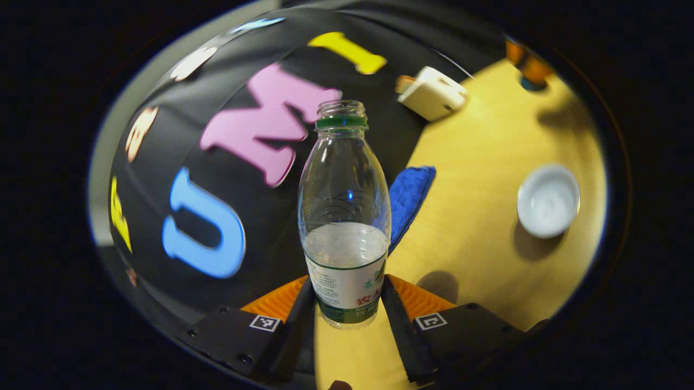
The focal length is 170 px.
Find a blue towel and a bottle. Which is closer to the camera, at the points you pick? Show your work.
Blue towel: at (410, 186), depth ≈ 43.2 cm
Bottle: at (343, 187), depth ≈ 9.0 cm
Depths: 9.0 < 43.2
Closer to the camera: bottle
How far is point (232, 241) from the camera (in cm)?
38.8
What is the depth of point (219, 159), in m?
0.364
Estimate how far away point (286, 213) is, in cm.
44.0
